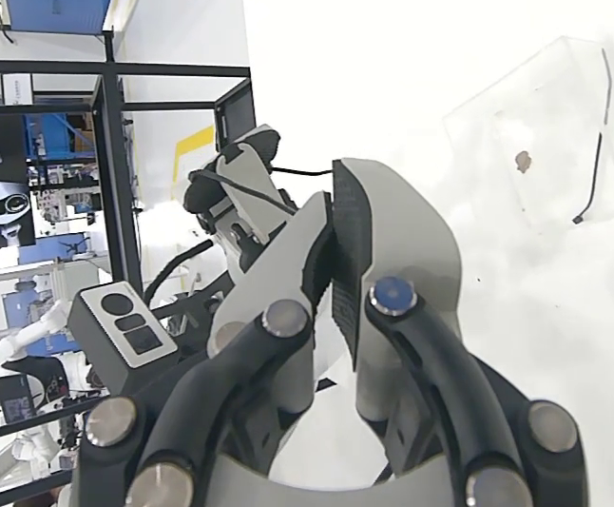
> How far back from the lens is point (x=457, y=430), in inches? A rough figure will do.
Approximately 3 inches
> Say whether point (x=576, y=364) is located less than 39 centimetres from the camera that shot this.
Yes
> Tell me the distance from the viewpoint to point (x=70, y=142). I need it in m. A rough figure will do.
Approximately 3.36 metres
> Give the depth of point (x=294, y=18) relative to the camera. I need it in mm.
Approximately 508 millimetres
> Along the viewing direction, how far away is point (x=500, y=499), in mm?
Approximately 60 millimetres
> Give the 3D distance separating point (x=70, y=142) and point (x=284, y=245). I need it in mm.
Approximately 3766 millimetres
